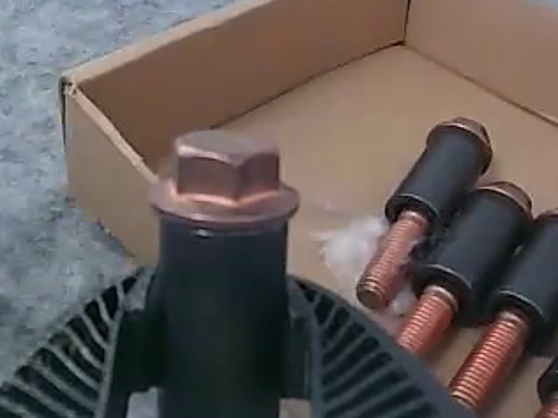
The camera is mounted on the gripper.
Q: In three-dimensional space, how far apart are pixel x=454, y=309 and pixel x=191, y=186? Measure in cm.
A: about 12.7 centimeters
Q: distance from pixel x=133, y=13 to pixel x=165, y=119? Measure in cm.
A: about 11.1 centimeters
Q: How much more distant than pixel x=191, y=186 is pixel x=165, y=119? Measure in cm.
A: about 14.2 centimeters
